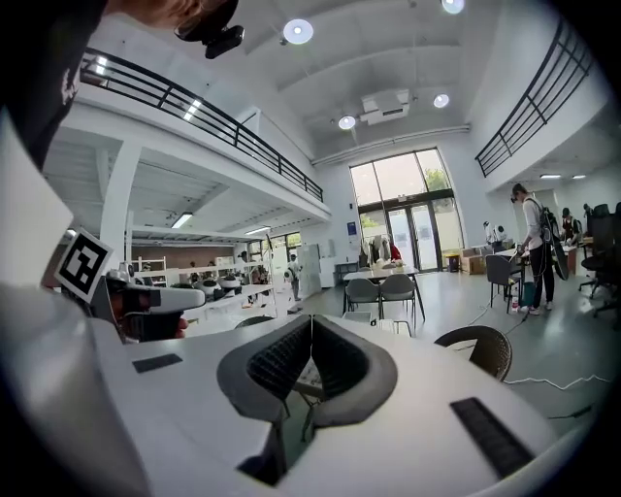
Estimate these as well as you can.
**Question:** I'd like the distance from the camera to point (374, 134).
1. 4.28 m
2. 6.69 m
3. 10.46 m
**Answer:** 1. 4.28 m

**Question:** So is point (391, 135) further from the camera than 2 m, would you say?
1. Yes
2. No
**Answer:** 1. Yes

**Question:** Depth reading at point (251, 117)?
1. 6.09 m
2. 3.02 m
**Answer:** 2. 3.02 m

**Question:** Estimate depth: point (290, 150).
1. 0.67 m
2. 4.16 m
3. 2.26 m
4. 1.23 m
**Answer:** 2. 4.16 m

**Question:** Work out how far point (251, 117) is from point (391, 135).
1. 0.45 m
2. 0.96 m
3. 2.06 m
4. 4.42 m
**Answer:** 4. 4.42 m

